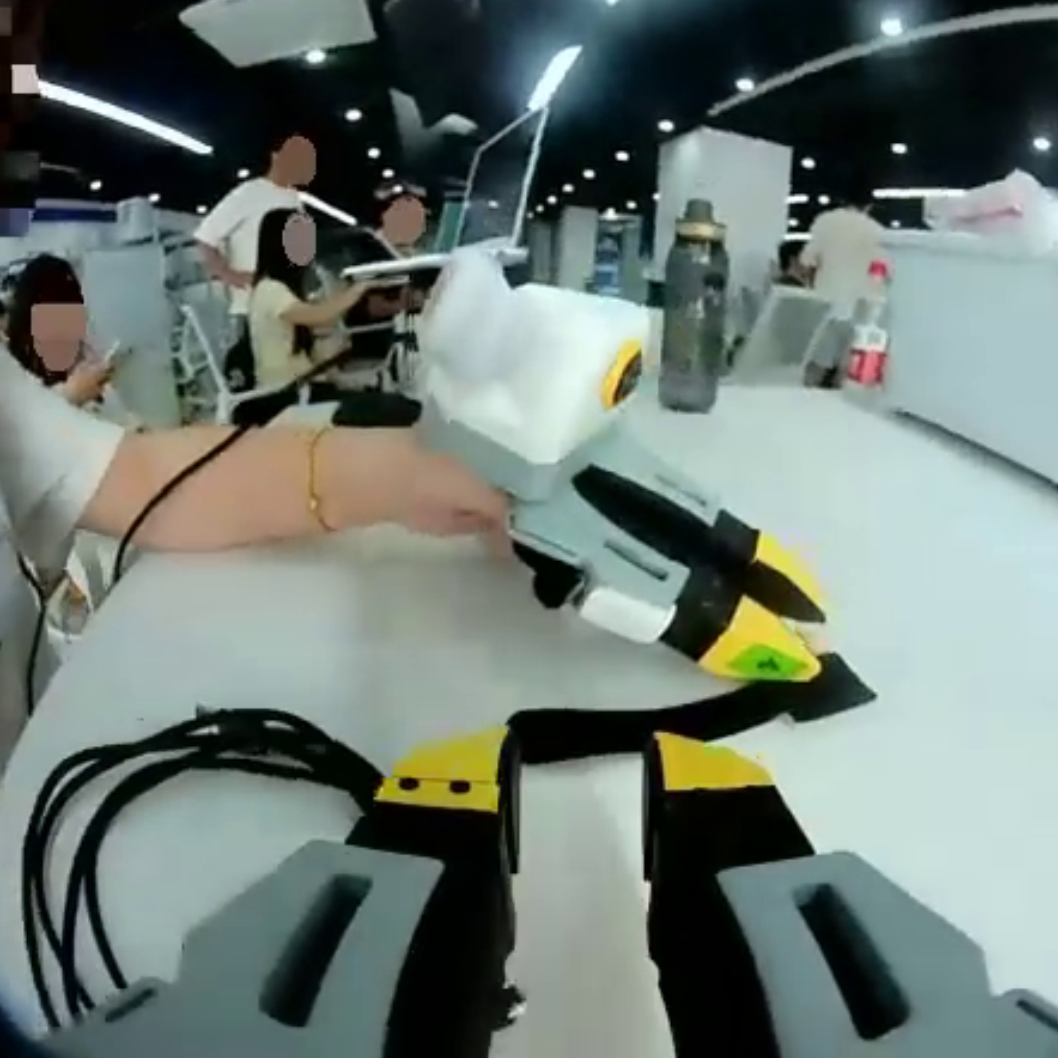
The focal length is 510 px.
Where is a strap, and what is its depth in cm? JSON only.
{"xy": [757, 702], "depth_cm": 17.6}
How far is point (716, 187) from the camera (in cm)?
405.2
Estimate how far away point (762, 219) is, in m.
4.270
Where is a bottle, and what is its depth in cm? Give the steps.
Position in the image: (690, 312)
Endpoints: (664, 304), (727, 307)
Size in pixels = √((727 - 664)² + (307 - 304)²) = 63 px
Physical size ≈ 7.1 cm
Distance = focal length · physical size / size in pixels = 510 · 7.1 / 63 = 57.5 cm
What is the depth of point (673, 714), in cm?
17.1
